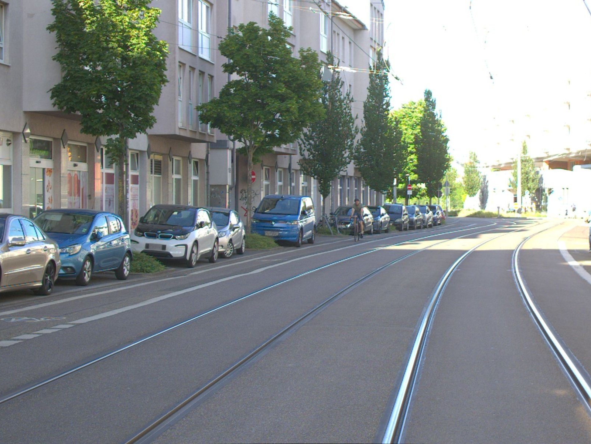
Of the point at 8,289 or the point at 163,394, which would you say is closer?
the point at 163,394

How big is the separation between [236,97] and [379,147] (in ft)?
95.5

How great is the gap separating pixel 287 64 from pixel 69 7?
614 inches

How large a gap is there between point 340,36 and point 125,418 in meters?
61.2

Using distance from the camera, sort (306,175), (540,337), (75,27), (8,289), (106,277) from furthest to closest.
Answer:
(306,175) → (75,27) → (106,277) → (8,289) → (540,337)

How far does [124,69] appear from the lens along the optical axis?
2961 centimetres

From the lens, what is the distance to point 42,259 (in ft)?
69.8

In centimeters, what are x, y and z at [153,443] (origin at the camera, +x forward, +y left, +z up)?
(810, 91, -140)

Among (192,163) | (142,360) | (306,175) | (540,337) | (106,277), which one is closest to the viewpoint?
(142,360)

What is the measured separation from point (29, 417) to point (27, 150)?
77.1 ft

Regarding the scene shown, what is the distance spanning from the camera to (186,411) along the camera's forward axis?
9369 mm

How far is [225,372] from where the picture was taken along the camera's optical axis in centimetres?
1153

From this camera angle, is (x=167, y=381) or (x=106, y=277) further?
(x=106, y=277)

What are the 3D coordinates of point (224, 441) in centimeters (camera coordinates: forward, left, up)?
(814, 46, -140)

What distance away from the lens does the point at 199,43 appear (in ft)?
148

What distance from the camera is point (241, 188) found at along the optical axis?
174 feet

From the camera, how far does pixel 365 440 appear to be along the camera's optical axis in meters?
8.16

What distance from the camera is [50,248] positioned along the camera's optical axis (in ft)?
71.5

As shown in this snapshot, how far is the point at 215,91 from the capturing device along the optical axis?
4695cm

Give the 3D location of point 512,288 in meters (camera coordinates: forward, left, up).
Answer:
(22.52, -3.86, -1.17)

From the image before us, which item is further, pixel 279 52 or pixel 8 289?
pixel 279 52

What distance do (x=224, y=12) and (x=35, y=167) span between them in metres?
18.0

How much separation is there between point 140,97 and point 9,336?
52.1 ft
